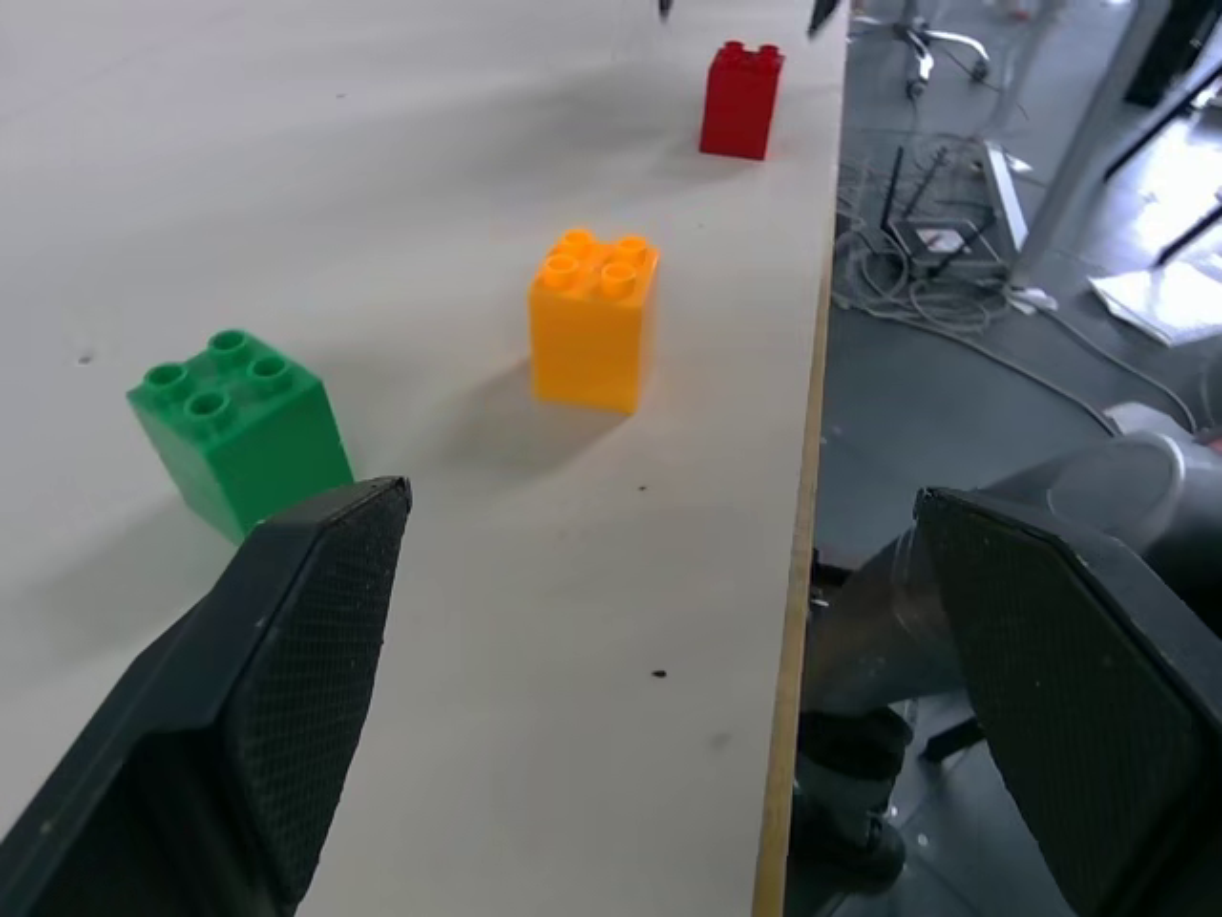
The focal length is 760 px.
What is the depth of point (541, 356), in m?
0.22
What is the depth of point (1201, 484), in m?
0.35
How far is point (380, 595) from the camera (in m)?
0.09
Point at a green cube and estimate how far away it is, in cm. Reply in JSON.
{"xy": [239, 426], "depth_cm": 16.5}
